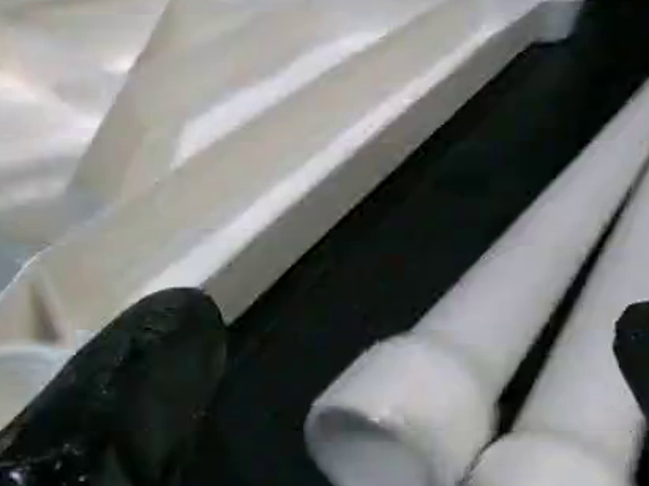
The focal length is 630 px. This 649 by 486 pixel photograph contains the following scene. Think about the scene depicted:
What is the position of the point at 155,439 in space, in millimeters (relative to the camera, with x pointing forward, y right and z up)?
(78, -21, -25)

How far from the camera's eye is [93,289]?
0.754 ft

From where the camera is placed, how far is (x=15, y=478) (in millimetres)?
61

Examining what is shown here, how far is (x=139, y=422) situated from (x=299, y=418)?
0.497 feet

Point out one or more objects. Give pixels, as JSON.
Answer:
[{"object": "legs", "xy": [506, 373]}]

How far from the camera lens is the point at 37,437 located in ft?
0.218

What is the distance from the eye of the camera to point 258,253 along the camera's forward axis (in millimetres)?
251

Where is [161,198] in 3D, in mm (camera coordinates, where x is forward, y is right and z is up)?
(265, -66, 18)

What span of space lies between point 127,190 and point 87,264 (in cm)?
7.8

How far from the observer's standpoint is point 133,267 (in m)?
0.246

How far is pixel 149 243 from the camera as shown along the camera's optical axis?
0.256 meters

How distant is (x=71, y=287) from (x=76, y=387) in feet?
0.525

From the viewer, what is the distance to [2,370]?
0.591 feet

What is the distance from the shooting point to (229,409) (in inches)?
8.64
